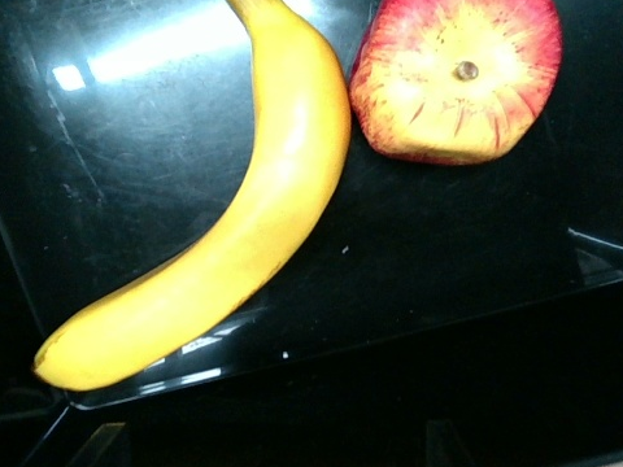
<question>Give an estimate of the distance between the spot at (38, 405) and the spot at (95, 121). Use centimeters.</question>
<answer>approx. 12.7 centimeters</answer>
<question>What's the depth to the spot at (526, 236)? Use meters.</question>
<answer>approx. 0.236 meters</answer>
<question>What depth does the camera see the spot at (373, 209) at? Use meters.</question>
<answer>approx. 0.230 meters</answer>
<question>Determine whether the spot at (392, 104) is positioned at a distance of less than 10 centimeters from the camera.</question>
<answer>no</answer>
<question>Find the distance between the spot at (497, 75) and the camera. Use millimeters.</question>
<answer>approx. 158 millimeters</answer>
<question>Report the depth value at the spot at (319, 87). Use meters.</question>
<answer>approx. 0.187 meters</answer>
